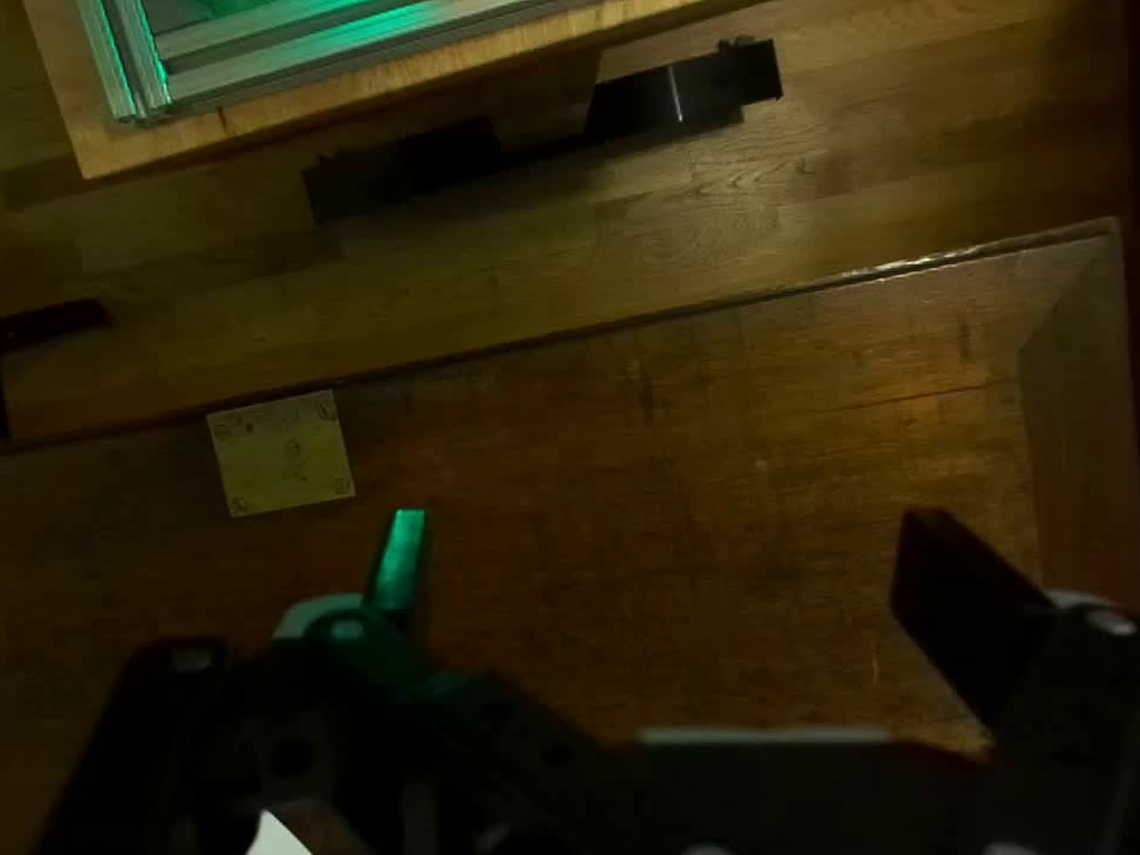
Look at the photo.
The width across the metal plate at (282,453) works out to 7.9 cm.
